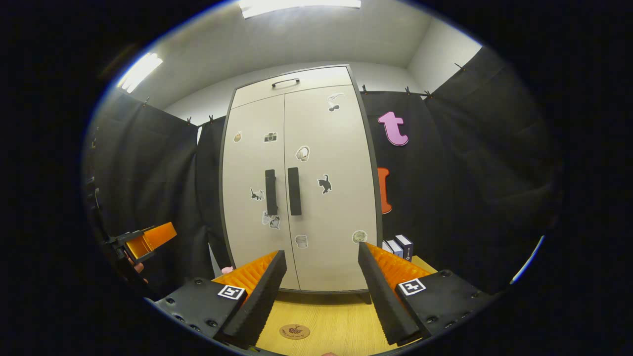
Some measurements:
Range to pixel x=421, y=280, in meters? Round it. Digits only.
0.06
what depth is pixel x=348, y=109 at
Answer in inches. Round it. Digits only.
18
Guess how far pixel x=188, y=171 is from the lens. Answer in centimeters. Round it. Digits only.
83
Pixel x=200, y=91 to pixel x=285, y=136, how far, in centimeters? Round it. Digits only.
203
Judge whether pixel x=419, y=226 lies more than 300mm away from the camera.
Yep
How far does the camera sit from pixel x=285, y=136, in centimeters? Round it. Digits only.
48
